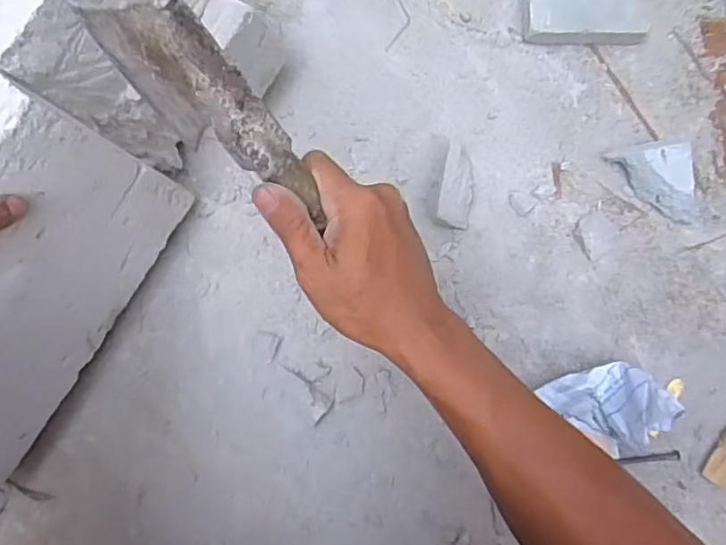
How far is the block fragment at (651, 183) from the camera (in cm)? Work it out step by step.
Edge pixels: (604, 157), (692, 157)
True size ≈ 8.5 cm
Size in pixels = 692 - 604 = 88 px
Focal length ≈ 590 px
Distance = focal length * true size / size in pixels = 590 * 8.5 / 88 = 57.0 cm
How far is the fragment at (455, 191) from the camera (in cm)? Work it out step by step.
Edge pixels: (462, 145), (450, 228)
True size ≈ 8.1 cm
Size in pixels = sqrt((462 - 450)^2 + (228 - 145)^2) = 84 px
Distance = focal length * true size / size in pixels = 590 * 8.1 / 84 = 56.9 cm
